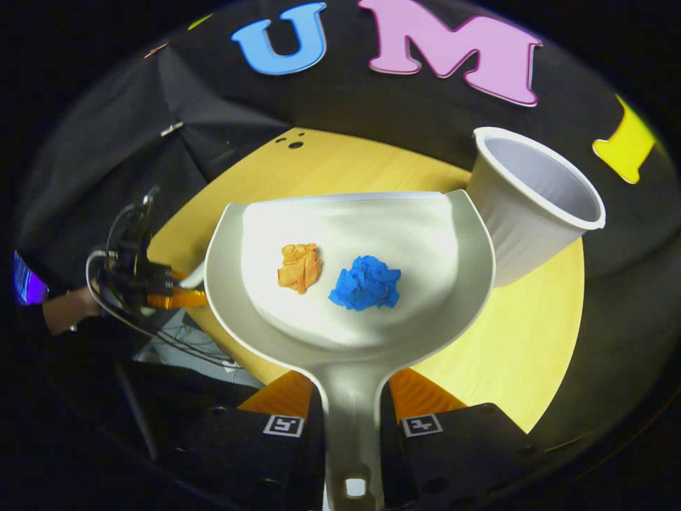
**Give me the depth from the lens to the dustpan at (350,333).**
approximately 14.7 cm

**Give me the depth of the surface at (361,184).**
approximately 51.0 cm

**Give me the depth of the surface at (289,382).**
approximately 10.3 cm

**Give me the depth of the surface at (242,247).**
approximately 18.3 cm

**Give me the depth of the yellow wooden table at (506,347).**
approximately 28.5 cm

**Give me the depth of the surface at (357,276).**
approximately 16.3 cm

